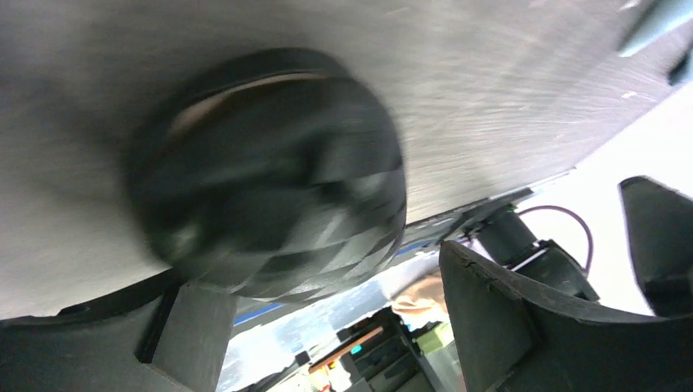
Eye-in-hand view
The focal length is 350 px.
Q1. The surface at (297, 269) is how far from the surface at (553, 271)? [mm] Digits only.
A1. 411

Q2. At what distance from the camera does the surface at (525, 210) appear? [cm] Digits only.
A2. 73.3

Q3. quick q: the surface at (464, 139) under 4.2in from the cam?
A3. No.

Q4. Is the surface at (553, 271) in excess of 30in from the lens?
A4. No.

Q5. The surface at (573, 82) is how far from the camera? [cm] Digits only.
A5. 22.0

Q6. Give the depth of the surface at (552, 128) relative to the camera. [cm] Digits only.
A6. 29.4

